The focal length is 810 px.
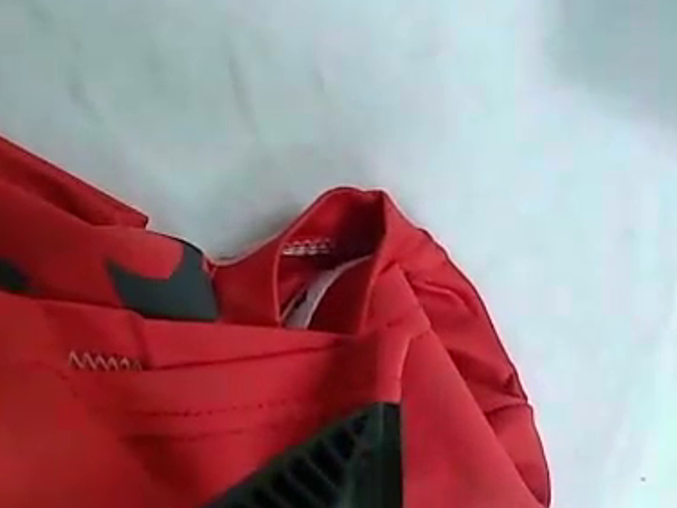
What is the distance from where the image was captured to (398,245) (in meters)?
0.185

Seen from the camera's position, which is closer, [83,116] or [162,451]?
[162,451]

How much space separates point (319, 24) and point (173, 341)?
0.275ft

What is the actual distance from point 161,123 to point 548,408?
118mm

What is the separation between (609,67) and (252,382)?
0.115 meters

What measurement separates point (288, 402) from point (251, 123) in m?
0.071

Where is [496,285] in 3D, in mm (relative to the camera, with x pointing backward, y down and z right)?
(-202, 8, 40)

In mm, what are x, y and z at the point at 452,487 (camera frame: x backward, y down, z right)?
(-185, 55, 26)

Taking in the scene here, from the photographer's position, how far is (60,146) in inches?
7.96

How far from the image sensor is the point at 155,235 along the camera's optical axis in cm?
17.7

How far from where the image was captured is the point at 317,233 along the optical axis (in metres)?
0.192

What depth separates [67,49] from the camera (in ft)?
0.659

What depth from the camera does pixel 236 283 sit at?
0.182 metres

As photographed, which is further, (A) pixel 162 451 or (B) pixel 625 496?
(B) pixel 625 496

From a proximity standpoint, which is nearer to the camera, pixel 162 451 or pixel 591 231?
pixel 162 451

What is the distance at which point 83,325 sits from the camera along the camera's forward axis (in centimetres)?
16.6

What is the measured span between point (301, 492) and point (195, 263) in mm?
82

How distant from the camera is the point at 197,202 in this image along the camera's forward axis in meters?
0.202

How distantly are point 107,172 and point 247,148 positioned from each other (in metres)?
0.033

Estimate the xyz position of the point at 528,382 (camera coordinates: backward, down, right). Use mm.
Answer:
(-203, 33, 49)

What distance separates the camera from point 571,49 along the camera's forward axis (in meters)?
0.198
